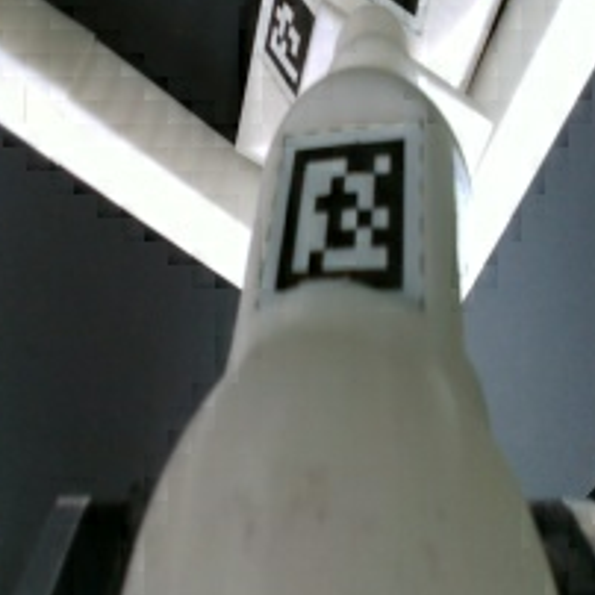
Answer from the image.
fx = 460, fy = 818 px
[request] Does the gap between the lens and the spot at (204, 310) exceed 40 cm?
[reply] no
[request] Find the depth of the base block seen at (290, 33). Tell me briefly.
[reply] About 18.4 cm from the camera.
[request] I want the one farther from the camera, the spot at (154, 60) or the spot at (163, 266). Answer in a sentence.
[reply] The spot at (163, 266) is deeper.
[request] Camera-to-spot at (78, 319) range? Tell me briefly.
[reply] Depth: 27.0 cm.
[request] Determine whether the spot at (231, 257) is positioned farther from the camera than the spot at (13, 260).
[reply] no
[request] Depth reading at the spot at (228, 351)? Answer in a sentence.
[reply] It's roughly 27.4 cm from the lens.
